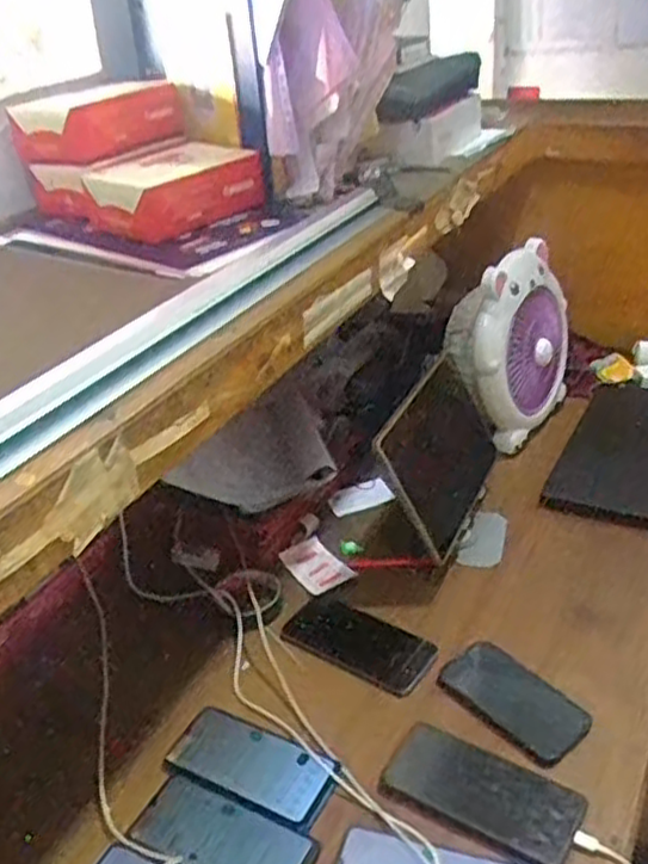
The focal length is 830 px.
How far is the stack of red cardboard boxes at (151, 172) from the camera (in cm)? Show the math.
Edges: (19, 159), (261, 159)
True size parallel to the image plane ≈ 27.9 cm
Apparent size = 261 - 19 = 242 px
Distance = focal length · true size / apparent size = 830 · 27.9 / 242 = 95.7 cm
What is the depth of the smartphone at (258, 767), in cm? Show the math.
Edges: (184, 732), (323, 799)
True size parallel to the image plane ≈ 14.6 cm
Apparent size = √((323 - 184)² + (799 - 732)²) = 154 px
Distance = focal length · true size / apparent size = 830 · 14.6 / 154 = 78.7 cm
